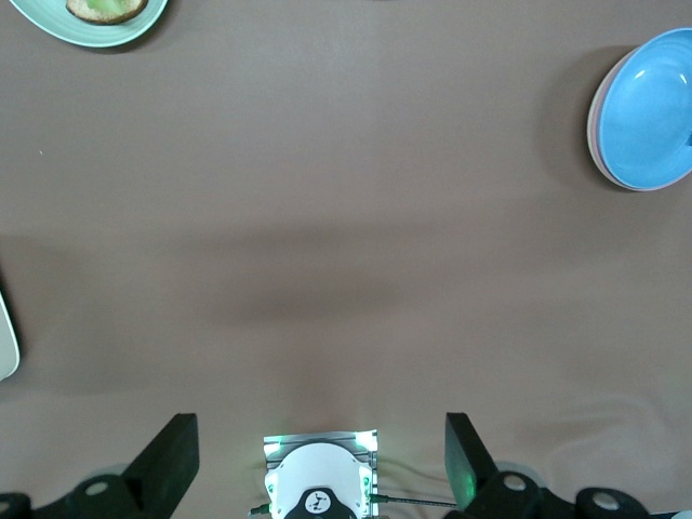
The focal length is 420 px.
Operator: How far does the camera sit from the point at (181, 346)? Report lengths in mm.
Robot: 642 millimetres.
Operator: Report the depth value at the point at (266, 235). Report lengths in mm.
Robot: 596 millimetres.
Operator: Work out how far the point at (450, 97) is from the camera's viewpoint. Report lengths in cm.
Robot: 55.9 centimetres.
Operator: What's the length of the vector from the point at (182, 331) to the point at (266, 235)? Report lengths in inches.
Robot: 7.9 inches.
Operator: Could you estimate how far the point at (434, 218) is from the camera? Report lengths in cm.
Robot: 61.1 centimetres.
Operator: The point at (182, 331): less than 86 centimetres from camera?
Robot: Yes.
